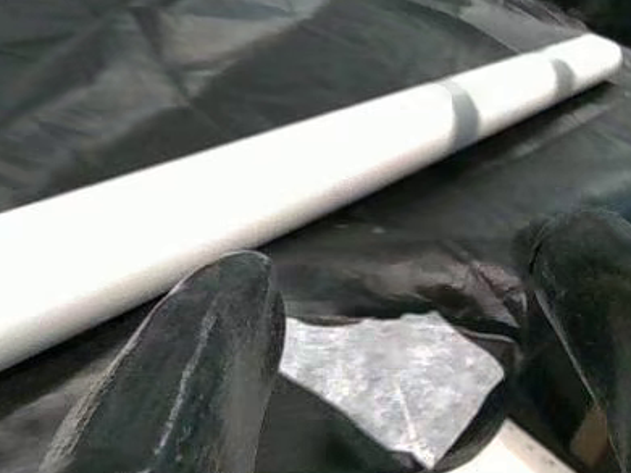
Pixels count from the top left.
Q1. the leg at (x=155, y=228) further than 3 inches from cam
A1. yes

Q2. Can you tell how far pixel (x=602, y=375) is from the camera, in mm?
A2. 83 millimeters

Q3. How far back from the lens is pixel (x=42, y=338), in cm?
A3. 15.0 centimeters

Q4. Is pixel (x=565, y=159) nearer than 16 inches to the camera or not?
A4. yes

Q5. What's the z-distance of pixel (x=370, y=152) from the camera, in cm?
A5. 21.5 centimeters

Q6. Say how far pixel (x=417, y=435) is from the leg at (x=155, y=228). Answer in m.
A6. 0.085 meters

